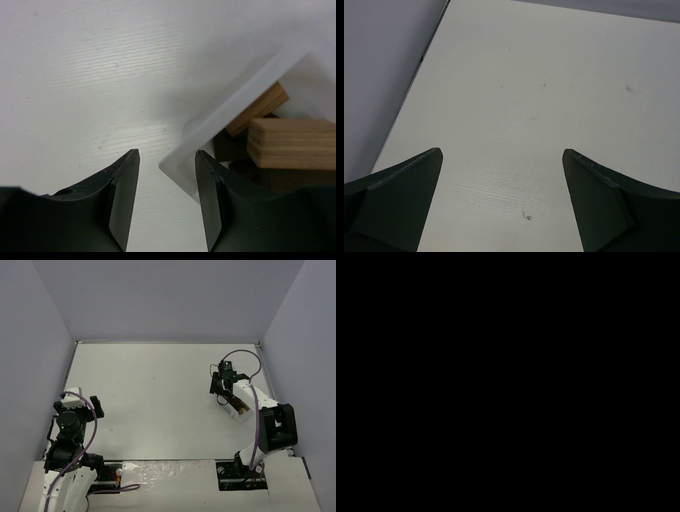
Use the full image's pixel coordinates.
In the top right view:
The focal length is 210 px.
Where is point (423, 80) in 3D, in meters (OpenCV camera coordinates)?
(-0.191, -0.109, 0.449)

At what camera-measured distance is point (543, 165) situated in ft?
1.220

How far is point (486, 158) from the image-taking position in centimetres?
37.5

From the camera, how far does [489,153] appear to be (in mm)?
380

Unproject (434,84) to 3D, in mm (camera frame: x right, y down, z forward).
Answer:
(-164, -99, 445)

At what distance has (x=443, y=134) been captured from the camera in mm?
395

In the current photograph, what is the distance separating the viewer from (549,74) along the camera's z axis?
1.513 ft

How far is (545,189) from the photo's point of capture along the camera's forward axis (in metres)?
0.353

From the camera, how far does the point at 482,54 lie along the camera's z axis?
484 millimetres

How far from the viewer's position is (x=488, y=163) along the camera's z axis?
371 millimetres

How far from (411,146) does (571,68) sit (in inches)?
14.89

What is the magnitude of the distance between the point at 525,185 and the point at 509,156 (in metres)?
0.060

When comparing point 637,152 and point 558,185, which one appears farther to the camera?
point 637,152

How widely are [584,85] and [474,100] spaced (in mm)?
241

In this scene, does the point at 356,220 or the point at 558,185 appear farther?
the point at 558,185

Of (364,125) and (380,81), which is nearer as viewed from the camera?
(364,125)

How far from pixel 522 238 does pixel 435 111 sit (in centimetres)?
28.7

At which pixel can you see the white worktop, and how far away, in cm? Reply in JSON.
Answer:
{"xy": [554, 79], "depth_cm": 45.6}
